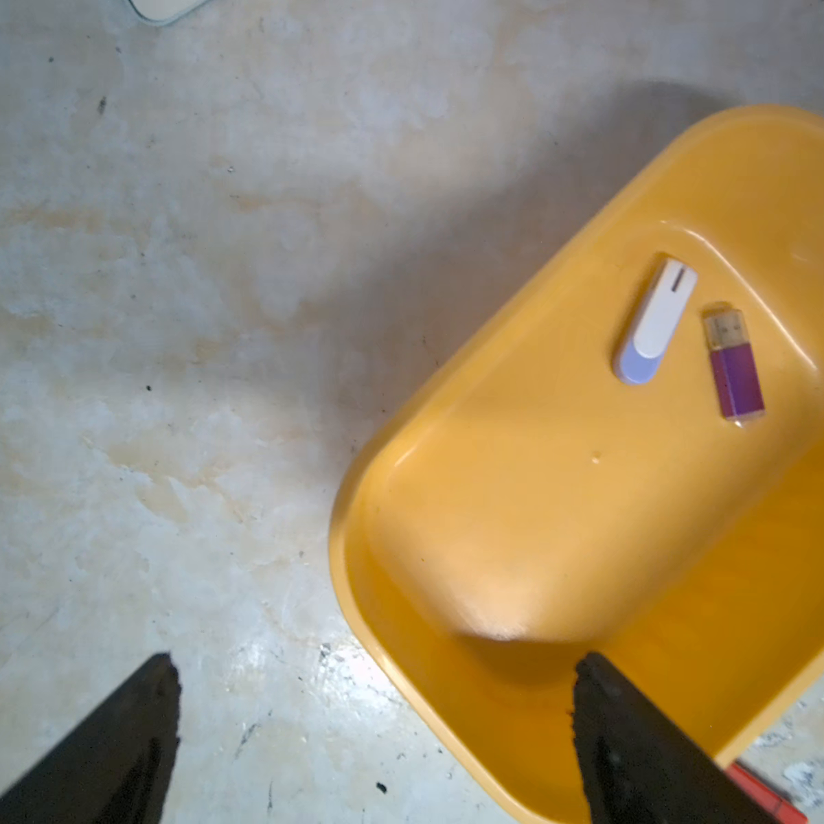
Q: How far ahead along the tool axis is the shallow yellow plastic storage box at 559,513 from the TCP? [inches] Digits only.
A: 4.6
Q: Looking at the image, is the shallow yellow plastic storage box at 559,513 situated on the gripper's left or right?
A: right
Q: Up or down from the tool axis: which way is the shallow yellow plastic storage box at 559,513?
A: down
